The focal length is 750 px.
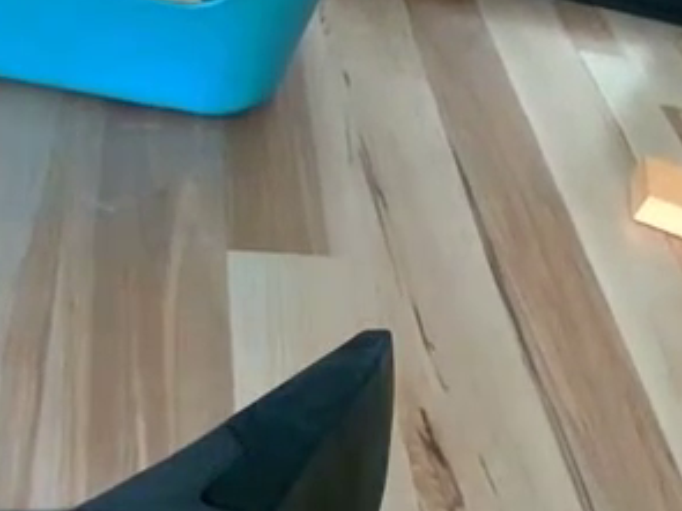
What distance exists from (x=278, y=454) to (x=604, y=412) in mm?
182

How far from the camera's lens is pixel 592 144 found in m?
0.323

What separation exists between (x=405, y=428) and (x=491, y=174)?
4.81 inches

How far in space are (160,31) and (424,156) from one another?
0.104 m

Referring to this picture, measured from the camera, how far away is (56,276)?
21.7 cm

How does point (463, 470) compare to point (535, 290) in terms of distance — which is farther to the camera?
point (535, 290)

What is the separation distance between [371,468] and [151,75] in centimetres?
18.8

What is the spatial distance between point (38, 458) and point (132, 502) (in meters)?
0.133

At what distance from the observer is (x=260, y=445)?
0.240 ft

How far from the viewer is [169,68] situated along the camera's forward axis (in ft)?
0.811

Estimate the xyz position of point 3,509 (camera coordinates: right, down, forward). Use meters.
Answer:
(-0.072, 0.056, 0.181)

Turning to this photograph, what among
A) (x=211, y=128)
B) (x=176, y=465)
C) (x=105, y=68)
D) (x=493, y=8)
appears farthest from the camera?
(x=493, y=8)

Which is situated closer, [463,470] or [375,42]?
[463,470]

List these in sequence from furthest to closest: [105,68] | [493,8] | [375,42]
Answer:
[493,8], [375,42], [105,68]

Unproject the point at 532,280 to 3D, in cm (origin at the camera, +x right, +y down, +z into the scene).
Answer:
(6.8, 0.9, 25.8)

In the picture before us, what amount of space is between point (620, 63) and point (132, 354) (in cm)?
29.6

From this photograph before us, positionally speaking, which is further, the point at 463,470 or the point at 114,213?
the point at 114,213

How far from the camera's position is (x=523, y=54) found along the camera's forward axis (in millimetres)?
360

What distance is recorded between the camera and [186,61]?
0.805 ft

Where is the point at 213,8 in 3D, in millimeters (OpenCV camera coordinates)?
(-36, -72, 227)

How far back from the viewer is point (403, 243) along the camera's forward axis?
255 mm

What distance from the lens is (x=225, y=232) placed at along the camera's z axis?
0.240 metres

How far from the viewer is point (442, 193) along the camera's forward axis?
0.908 feet
